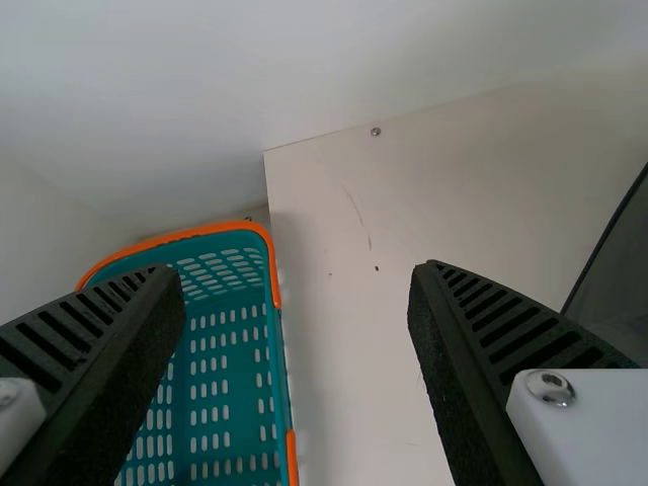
How far from point (2, 140) is the basket at (218, 385)? Reply in plain English. Answer: Around 17.6 inches, point to point.
How far back from the lens is point (195, 294)? Reply in plain English. Answer: Depth: 25.3 inches.
Depth of point (253, 284) from the viewer? Reply in plain English. Answer: The depth is 25.0 inches.
Can you estimate how far point (543, 186) is from point (380, 464)? Reply in plain English. Answer: 14.8 inches
Give me the range from the camera to the basket at (218, 385). Reply in plain English. Answer: Roughly 24.0 inches.
Which one is more distant from the lens: point (2, 140) or point (380, 464)? Reply in plain English. Answer: Looks like point (2, 140).
How far off is point (179, 54) from whoever took this picture? Reply in plain English. Answer: 17.5 inches, roughly.
Camera-to-point (325, 57) range? Reply in plain English. Answer: Estimated at 18.7 inches.
